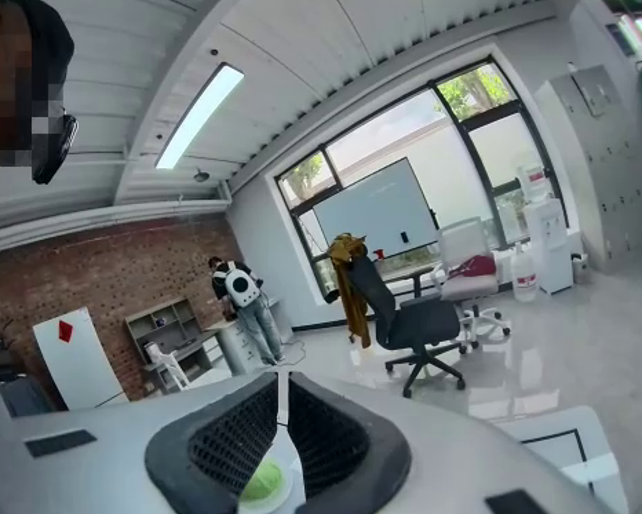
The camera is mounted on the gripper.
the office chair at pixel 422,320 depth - 1237 millimetres
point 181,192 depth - 2694 millimetres
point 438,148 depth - 2295 millimetres
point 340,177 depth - 2850 millimetres
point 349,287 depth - 1489 millimetres
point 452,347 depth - 1485 millimetres
